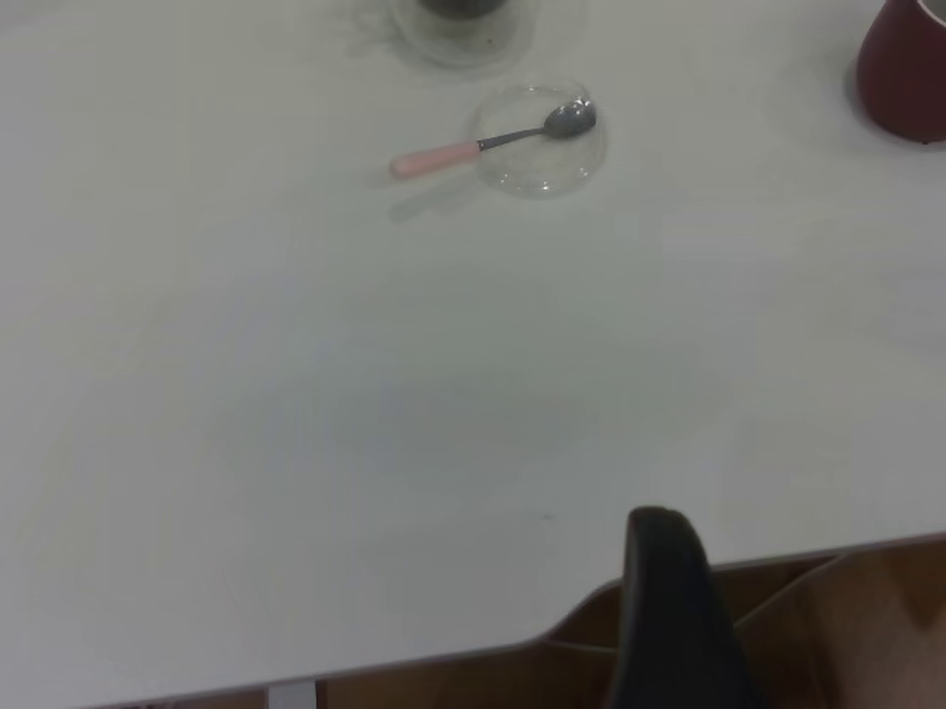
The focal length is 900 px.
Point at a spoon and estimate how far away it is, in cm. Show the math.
Pixel: (572, 118)
Endpoints: (397, 176), (595, 111)
Apparent span = sqrt((595 - 397)^2 + (176 - 111)^2) = 208 px
Real span: about 13.5 cm
Distance = focal length * real span / apparent span = 900 * 13.5 / 208 = 58.4 cm
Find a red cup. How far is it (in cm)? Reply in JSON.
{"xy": [902, 62], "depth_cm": 53.1}
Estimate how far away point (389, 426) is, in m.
0.497
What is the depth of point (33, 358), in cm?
52.1
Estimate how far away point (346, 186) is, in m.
0.567
